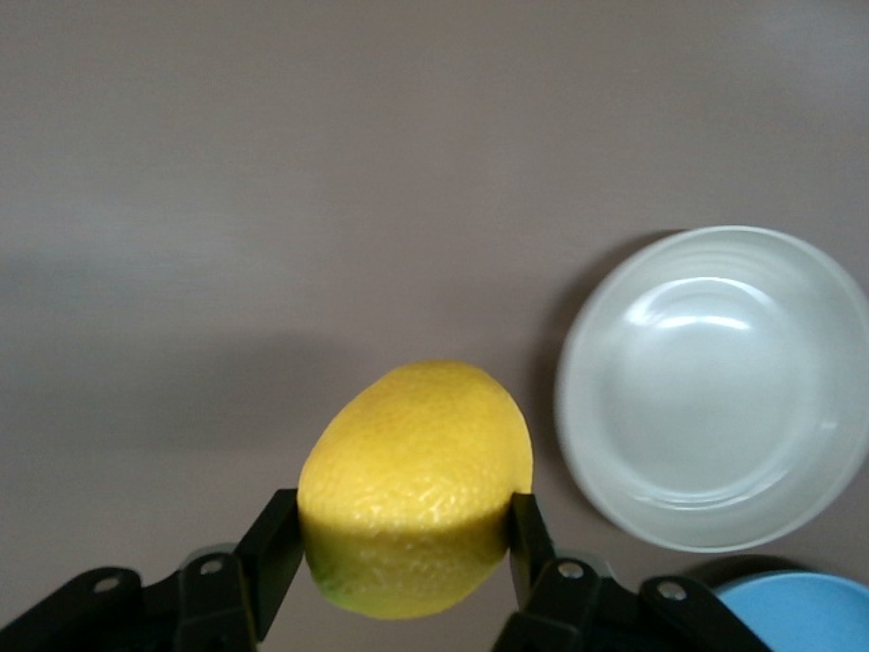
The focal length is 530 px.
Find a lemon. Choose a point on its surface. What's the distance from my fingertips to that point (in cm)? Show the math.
Where the fingertips would meet: at (405, 530), depth ≈ 16.4 cm
Lemon: at (414, 489), depth ≈ 12.4 cm
Ahead = object depth − fingertip depth = 12.4 − 16.4 = -4.0 cm
Right of the fingertips ≈ 0.5 cm
Down from the fingertips ≈ -2.5 cm
Total distance = √(ahead² + right² + down²) = √((-4.0)² + 0.5² + (-2.5)²) = 4.7 cm
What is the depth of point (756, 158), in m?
0.317
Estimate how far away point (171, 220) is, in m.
0.301
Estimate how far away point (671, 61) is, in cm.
30.7
